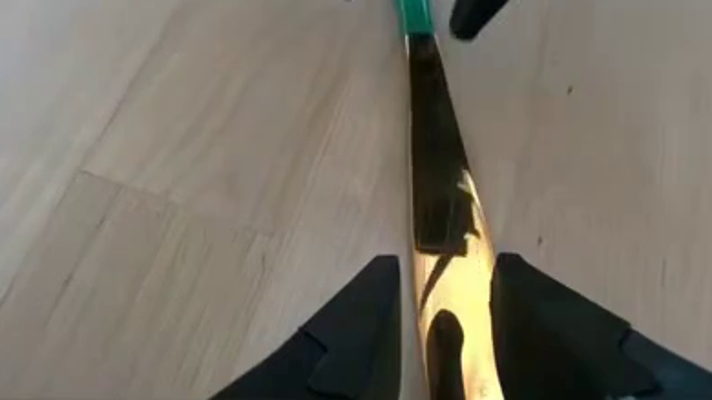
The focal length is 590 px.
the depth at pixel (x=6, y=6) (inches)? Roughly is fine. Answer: Around 6 inches.
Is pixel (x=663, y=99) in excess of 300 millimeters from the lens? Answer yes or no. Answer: No
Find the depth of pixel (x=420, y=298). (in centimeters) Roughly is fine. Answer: Estimated at 13 centimeters.
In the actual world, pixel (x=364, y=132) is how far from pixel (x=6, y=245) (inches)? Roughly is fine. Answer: That's roughly 3 inches.
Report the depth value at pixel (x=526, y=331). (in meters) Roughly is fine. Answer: 0.08 meters from the camera.
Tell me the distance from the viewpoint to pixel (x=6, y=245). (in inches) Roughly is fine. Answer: I'd estimate 5 inches.
